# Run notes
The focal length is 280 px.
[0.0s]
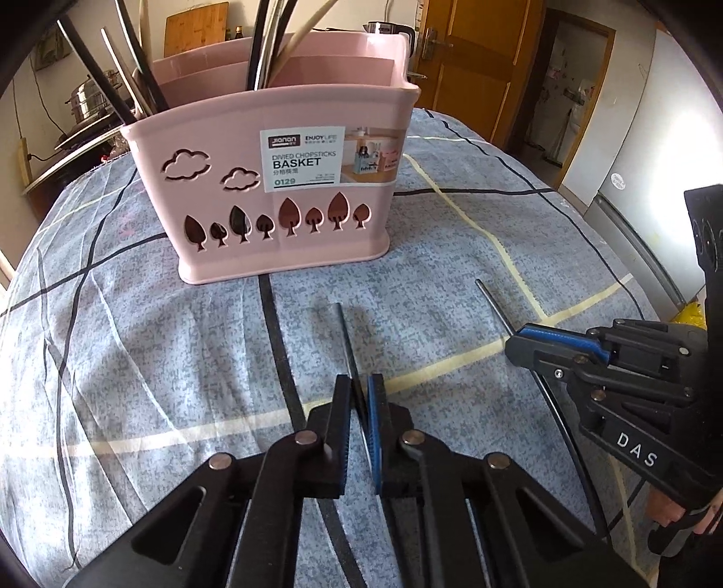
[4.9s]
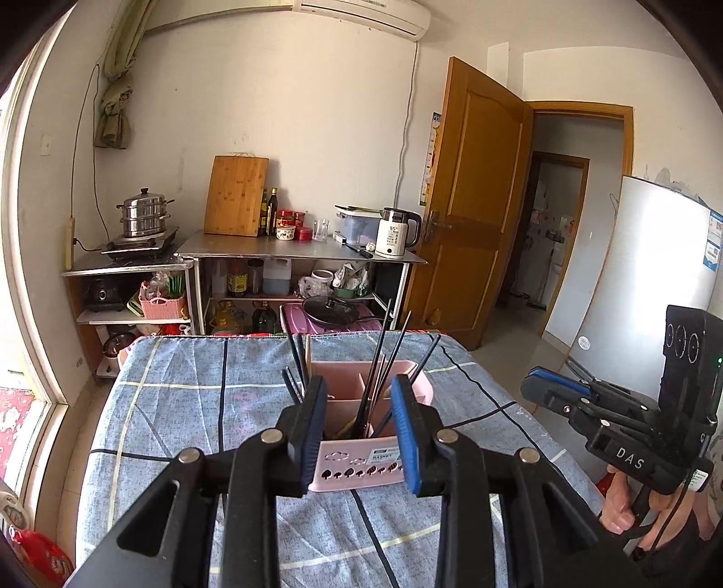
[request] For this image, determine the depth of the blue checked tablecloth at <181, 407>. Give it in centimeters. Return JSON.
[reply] {"answer_cm": 36.0}
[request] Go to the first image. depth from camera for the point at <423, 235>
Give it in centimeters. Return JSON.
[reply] {"answer_cm": 19.5}
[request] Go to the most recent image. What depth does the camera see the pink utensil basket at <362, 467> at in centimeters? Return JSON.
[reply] {"answer_cm": 29.3}
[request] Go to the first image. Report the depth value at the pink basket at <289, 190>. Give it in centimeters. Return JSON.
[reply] {"answer_cm": 12.9}
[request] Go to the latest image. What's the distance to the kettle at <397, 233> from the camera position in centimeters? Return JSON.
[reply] {"answer_cm": 128.0}
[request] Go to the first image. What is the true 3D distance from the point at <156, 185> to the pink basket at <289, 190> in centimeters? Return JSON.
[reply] {"answer_cm": 7.1}
